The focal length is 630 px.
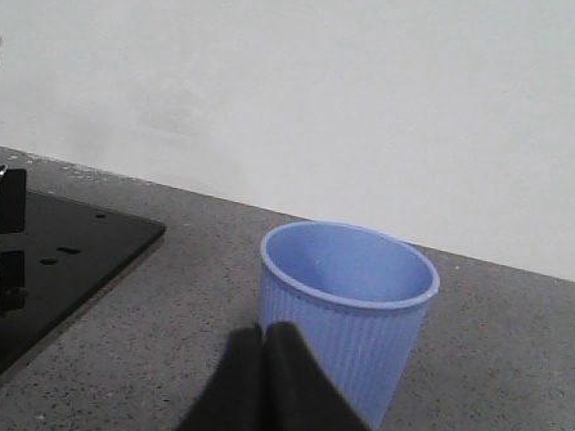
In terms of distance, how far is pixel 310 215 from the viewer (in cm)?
59.8

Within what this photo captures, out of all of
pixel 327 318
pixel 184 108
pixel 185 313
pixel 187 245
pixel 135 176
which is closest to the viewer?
pixel 327 318

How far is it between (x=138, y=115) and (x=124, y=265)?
0.20 m

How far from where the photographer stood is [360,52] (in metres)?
0.53

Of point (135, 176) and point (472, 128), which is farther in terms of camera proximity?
point (135, 176)

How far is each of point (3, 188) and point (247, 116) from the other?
0.747 feet

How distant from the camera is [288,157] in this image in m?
0.58

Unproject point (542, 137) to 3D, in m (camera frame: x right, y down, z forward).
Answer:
(0.207, -0.064, 0.521)

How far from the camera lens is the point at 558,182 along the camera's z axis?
1.742ft

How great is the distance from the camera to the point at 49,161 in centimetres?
63.5

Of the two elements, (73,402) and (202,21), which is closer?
(73,402)

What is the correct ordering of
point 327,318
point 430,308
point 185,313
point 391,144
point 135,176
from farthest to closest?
point 135,176 > point 391,144 > point 430,308 > point 185,313 > point 327,318

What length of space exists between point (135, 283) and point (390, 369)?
0.744 feet

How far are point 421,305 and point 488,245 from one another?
0.33 metres

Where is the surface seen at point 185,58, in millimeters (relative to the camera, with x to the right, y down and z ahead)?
(-93, -143, 570)

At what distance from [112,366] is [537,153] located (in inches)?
14.72

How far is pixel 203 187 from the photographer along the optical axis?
2.020 ft

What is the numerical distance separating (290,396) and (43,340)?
0.32 metres

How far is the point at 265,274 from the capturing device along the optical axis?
0.905 feet

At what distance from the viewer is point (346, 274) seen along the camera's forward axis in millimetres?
325

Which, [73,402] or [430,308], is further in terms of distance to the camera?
[430,308]

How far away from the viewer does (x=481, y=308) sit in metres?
0.49

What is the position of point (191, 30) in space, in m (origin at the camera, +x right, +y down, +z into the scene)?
(-0.086, -0.166, 0.559)
